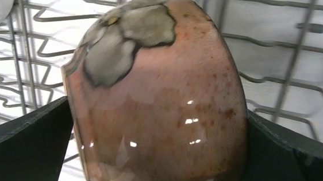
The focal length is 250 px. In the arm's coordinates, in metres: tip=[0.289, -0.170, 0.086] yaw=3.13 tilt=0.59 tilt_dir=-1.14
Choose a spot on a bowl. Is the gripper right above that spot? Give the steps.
Bowl: at (161, 108)
Where the gripper would land: (148, 104)
Error right in the image ≈ 0.021 m
Error up in the image ≈ 0.023 m
Image right, in the arm's axes = (cos(yaw), sin(yaw)) = (cos(3.13), sin(3.13)) = (-1.000, 0.012)
Image up, in the arm's axes = (-sin(yaw), cos(yaw)) = (-0.012, -1.000)
Move = error right × image right + error up × image up = 0.021 × (-1.000, 0.012) + 0.023 × (-0.012, -1.000) = (-0.021, -0.023) m
New position = tip + move = (0.289, -0.170) + (-0.021, -0.023) = (0.268, -0.193) m
Distance to move = √((-0.021)² + (-0.023)²) = 0.031 m
Lined up (within 0.02 m)? 0.031 ≥ 0.02, so no
